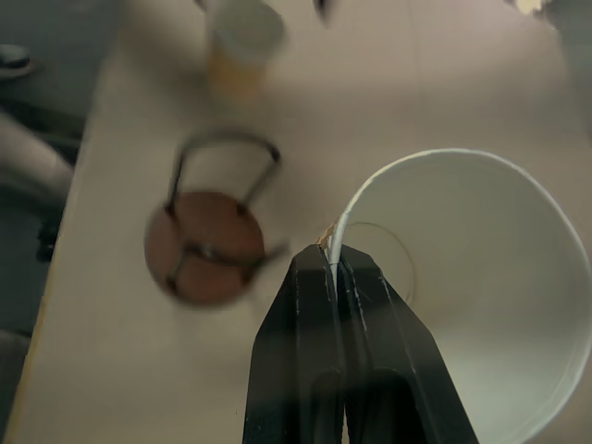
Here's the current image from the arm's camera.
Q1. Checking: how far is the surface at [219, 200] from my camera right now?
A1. Approximately 33.3 centimeters.

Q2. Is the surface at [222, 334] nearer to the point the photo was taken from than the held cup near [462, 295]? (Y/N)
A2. N

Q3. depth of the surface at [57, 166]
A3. Roughly 50.9 centimeters.

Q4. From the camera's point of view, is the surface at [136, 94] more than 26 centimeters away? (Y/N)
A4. Y

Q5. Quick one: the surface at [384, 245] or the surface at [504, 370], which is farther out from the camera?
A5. the surface at [384, 245]

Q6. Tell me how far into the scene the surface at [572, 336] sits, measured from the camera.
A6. Somewhere near 9.4 centimeters.

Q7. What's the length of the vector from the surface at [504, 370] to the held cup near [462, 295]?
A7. My estimate is 3.4 centimeters.

